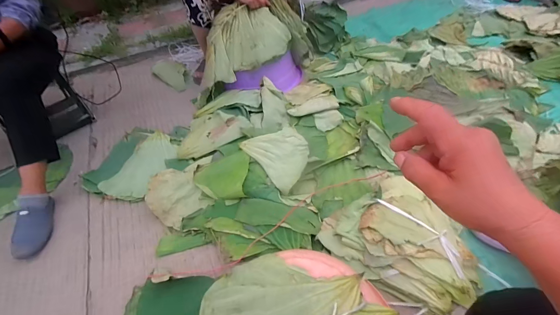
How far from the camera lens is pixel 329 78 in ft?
5.044

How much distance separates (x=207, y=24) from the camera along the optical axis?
1510 mm

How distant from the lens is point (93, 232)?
104.5 cm

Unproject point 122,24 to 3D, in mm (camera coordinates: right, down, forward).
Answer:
(-1237, -1044, 2349)

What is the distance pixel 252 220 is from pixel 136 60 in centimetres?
150.4

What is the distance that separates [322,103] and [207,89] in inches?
21.10

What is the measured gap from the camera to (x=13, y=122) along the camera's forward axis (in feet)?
3.416

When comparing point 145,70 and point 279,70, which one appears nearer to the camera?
point 279,70

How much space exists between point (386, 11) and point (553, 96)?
111.7 centimetres

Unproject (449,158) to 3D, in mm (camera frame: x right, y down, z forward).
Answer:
(132, 1, 233)

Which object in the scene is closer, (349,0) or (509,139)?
(509,139)

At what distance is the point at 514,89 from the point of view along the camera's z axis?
1203mm

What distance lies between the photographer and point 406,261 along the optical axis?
2.654 feet

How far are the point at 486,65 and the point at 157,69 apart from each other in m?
1.735

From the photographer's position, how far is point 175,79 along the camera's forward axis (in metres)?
1.671

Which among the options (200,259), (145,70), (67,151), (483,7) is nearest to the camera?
(200,259)

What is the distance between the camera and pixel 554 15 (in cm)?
177.5

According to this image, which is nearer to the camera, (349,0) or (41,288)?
(41,288)

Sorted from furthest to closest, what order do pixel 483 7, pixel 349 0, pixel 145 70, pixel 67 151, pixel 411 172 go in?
1. pixel 349 0
2. pixel 483 7
3. pixel 145 70
4. pixel 67 151
5. pixel 411 172

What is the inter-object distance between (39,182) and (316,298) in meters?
1.078

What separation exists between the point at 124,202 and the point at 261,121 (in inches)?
23.41

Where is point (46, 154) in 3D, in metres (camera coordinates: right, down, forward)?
(-0.852, -0.010, 1.092)

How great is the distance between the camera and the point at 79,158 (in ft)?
4.282
